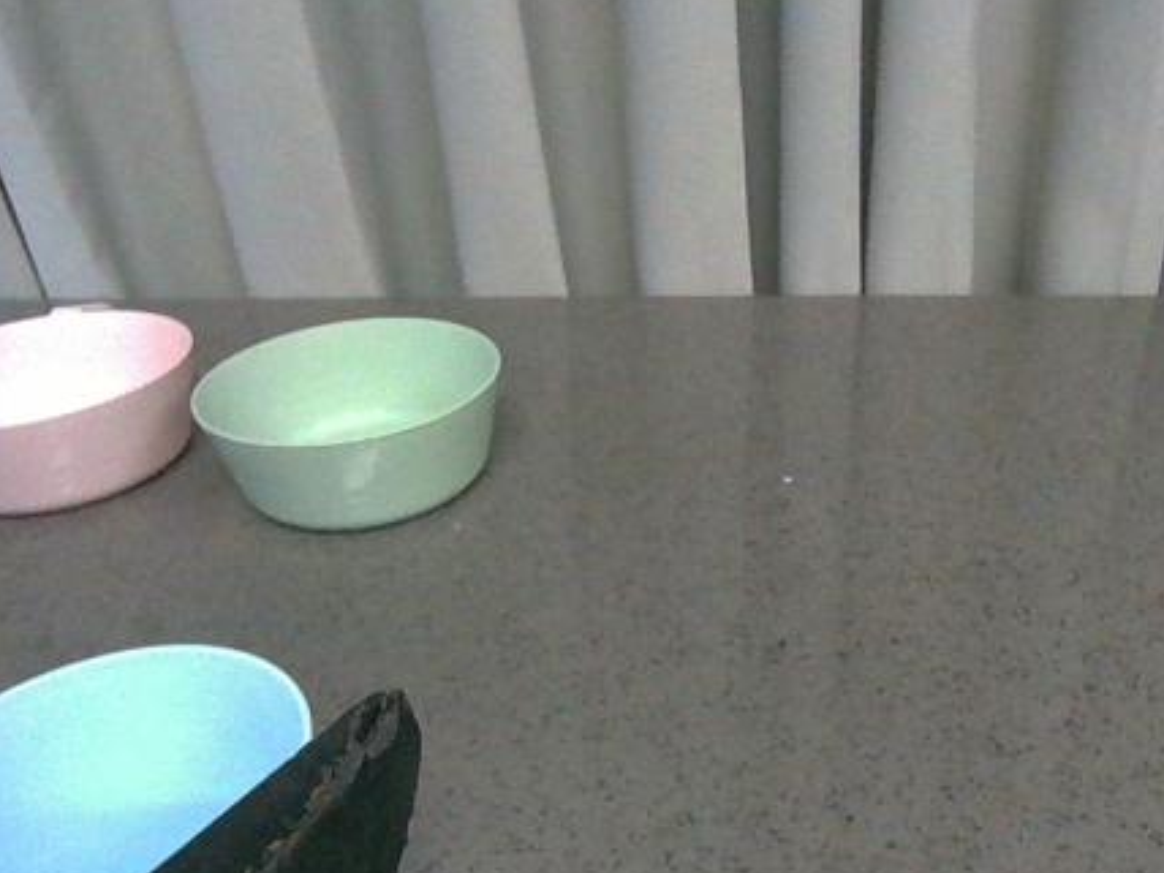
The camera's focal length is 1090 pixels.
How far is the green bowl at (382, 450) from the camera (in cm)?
40.1
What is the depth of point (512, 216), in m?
0.606
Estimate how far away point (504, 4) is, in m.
0.548
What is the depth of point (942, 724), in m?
0.315
